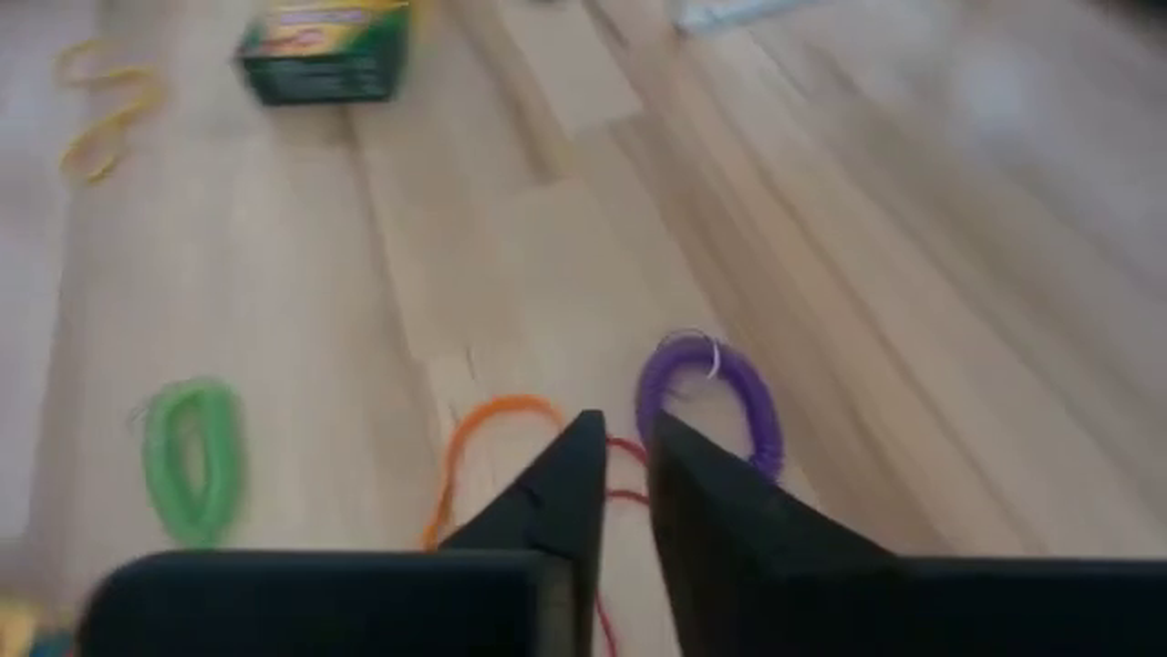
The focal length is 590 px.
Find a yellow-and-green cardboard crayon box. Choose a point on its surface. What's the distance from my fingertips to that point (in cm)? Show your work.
Where the fingertips would meet: at (635, 434), depth ≈ 10.9 cm
Yellow-and-green cardboard crayon box: at (321, 53), depth ≈ 28.2 cm
Forward = object depth - fingertip depth = 28.2 - 10.9 = 17.3 cm
Right of the fingertips ≈ -13.4 cm
Down from the fingertips ≈ -15.3 cm
Total distance = sqrt(forward^2 + right^2 + down^2) = sqrt(17.3^2 + (-13.4)^2 + (-15.3)^2) = 26.7 cm
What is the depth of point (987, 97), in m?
0.269
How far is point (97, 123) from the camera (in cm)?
31.3
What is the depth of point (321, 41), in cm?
28.6
